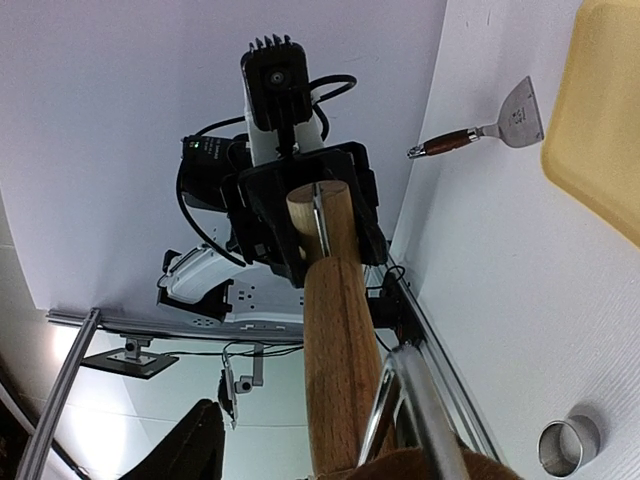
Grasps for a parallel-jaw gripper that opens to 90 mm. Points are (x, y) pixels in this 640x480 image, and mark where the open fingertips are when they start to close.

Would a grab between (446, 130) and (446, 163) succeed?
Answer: Yes

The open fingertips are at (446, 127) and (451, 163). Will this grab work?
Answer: Yes

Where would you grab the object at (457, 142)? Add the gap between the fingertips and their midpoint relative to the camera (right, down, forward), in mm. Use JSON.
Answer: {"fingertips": [[446, 130], [451, 161]], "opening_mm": 54, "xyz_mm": [202, -141, 472]}

